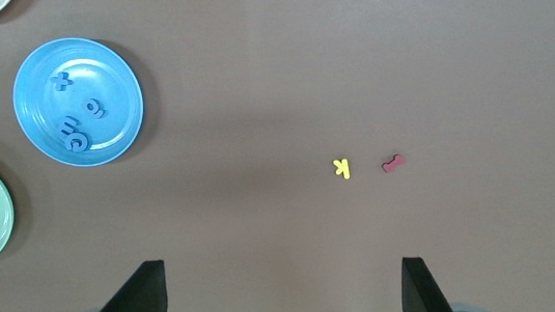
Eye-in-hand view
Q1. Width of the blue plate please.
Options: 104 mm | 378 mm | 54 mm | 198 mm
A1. 198 mm

